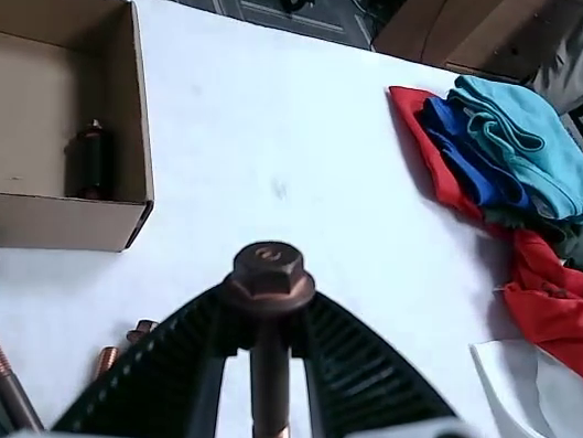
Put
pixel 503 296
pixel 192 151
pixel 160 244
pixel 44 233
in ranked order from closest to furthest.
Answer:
1. pixel 44 233
2. pixel 160 244
3. pixel 192 151
4. pixel 503 296

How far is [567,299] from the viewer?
0.379 meters

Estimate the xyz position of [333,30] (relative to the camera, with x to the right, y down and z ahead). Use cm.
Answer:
(17.4, -78.2, 205.2)

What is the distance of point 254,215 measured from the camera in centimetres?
35.3

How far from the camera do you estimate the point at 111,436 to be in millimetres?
78

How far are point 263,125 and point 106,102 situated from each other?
0.124m

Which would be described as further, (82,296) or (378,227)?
(378,227)

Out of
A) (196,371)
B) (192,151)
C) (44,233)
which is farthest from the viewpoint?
(192,151)

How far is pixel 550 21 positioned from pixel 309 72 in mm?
1789

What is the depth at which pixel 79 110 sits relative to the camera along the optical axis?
1.083ft

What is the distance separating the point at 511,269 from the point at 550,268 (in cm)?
4.6

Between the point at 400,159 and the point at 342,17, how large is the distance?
6.129 feet

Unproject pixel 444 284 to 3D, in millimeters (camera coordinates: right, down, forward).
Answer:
(126, 53, 410)

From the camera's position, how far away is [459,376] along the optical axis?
365 millimetres

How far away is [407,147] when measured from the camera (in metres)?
0.488

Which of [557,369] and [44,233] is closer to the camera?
[44,233]

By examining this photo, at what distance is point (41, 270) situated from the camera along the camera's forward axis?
0.263 meters

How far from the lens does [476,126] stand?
0.471 metres

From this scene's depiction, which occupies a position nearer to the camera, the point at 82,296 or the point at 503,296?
the point at 82,296

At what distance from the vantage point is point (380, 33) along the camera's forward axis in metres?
2.212

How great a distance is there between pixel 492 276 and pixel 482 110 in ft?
0.522

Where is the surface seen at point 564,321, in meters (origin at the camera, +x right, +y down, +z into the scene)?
(0.202, 0.076, 0.372)

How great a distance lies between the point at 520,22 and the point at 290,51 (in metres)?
1.688
